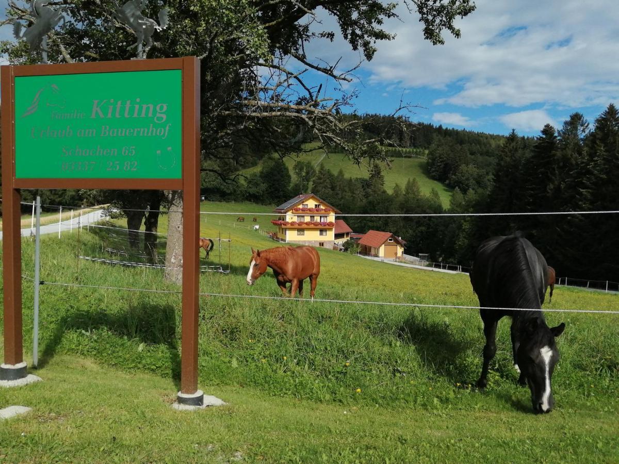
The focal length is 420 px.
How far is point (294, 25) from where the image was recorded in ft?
44.8

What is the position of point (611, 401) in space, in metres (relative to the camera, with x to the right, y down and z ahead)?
(3.95, 2.22, 5.52)

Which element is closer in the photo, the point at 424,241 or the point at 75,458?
the point at 75,458

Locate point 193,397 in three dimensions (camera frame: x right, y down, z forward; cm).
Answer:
(-125, 178, 454)

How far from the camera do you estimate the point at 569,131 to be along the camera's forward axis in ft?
237

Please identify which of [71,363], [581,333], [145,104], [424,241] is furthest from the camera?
[424,241]

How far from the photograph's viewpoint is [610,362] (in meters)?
6.35

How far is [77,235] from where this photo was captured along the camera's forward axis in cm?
1603

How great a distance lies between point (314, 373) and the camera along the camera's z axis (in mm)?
5980

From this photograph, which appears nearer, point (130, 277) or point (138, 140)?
point (138, 140)

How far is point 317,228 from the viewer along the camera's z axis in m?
11.4

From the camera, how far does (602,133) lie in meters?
36.3

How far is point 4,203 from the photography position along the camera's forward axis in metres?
5.21

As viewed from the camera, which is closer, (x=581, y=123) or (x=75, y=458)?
(x=75, y=458)

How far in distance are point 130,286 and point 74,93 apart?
4.86m

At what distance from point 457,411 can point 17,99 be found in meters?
6.71

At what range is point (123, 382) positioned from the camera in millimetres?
5418

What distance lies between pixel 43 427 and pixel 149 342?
313 cm

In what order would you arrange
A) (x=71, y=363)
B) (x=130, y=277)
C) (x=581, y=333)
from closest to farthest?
(x=71, y=363)
(x=581, y=333)
(x=130, y=277)

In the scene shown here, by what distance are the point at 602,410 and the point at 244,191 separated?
89.1 feet

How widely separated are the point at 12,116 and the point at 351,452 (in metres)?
5.48

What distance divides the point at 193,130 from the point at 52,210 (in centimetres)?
3815

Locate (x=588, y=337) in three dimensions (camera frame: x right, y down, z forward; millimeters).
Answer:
(4618, 1756, 6988)
